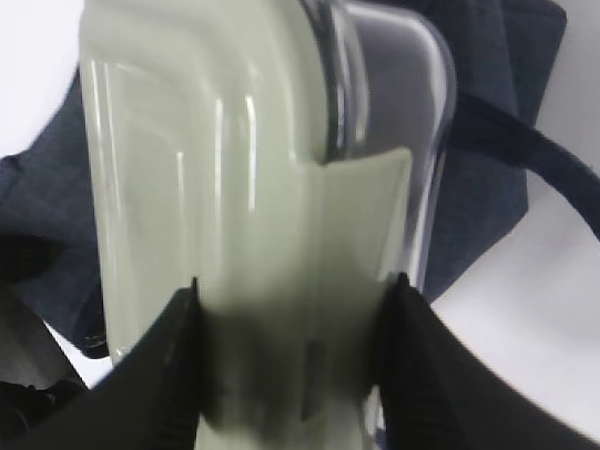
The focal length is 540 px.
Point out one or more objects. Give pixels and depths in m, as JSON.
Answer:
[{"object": "lunch box", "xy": [220, 170], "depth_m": 0.091}]

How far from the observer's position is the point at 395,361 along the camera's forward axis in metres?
0.099

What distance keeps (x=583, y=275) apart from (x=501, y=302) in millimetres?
42

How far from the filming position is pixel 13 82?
1.831 feet

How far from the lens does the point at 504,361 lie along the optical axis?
0.293 meters

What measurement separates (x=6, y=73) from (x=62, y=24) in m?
0.100

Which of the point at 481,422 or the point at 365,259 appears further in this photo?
the point at 365,259

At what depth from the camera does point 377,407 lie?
118mm

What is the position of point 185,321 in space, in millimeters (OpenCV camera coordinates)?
(-20, 17, 97)

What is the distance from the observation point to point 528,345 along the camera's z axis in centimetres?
28.6

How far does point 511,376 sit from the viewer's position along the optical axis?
291mm

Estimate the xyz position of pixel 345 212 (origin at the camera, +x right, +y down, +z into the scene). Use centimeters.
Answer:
(0.8, -0.2, 9.0)

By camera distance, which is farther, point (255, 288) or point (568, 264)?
point (568, 264)

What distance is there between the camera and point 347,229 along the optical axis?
3.60 inches

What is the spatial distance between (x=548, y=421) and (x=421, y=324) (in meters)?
0.028

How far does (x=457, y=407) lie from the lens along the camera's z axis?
0.075 metres

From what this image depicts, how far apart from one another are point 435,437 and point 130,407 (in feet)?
0.136

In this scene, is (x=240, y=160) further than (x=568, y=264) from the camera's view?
No
